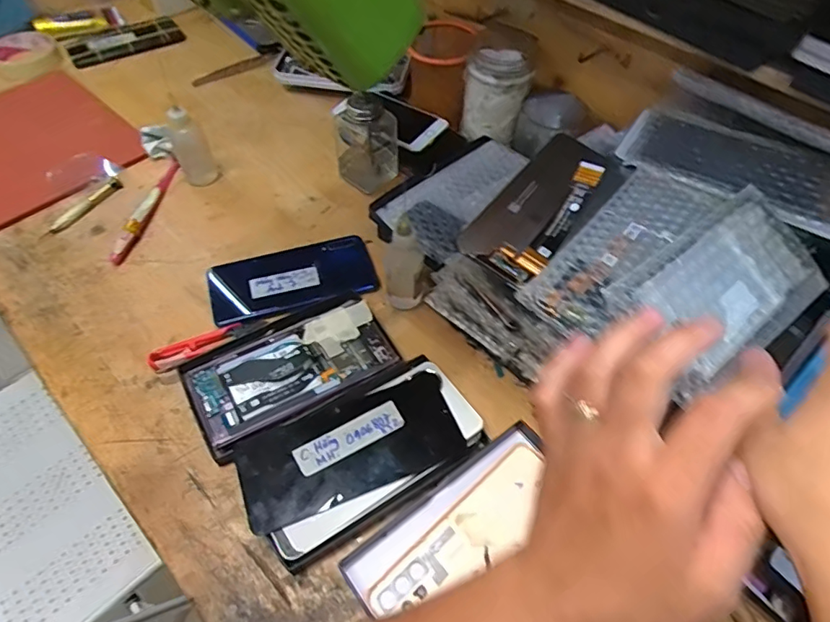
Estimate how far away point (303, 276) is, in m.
0.51
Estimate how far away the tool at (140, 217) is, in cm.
56.0
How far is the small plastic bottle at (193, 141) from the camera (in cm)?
57.4
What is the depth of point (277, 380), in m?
0.44
